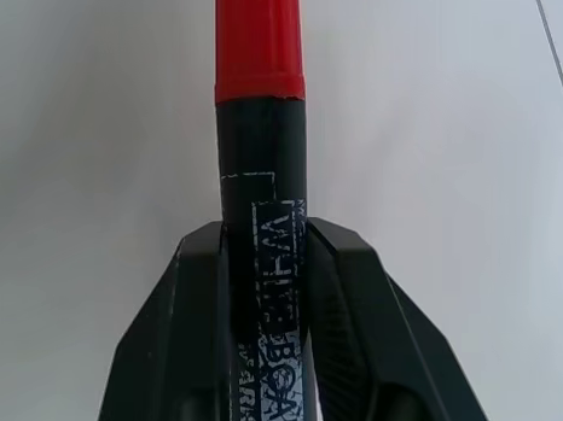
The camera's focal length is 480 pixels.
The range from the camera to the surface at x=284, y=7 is 0.084 meters.
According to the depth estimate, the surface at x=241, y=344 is 0.085 meters from the camera.
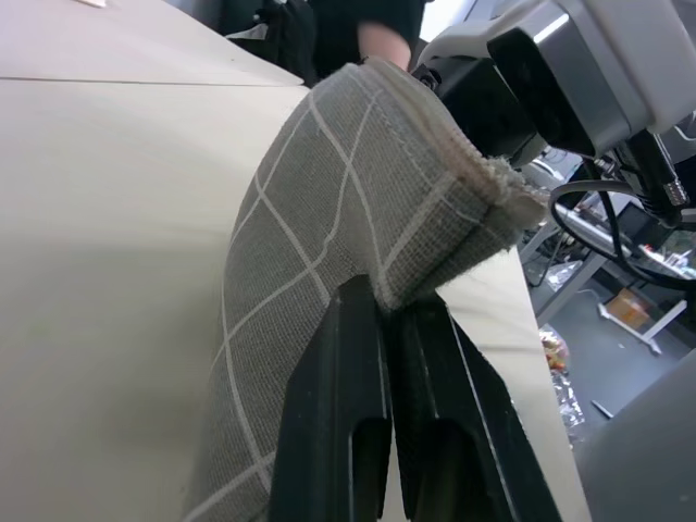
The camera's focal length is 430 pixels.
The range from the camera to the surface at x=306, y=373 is 0.065 meters.
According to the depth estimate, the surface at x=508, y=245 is 0.073 meters from the camera.
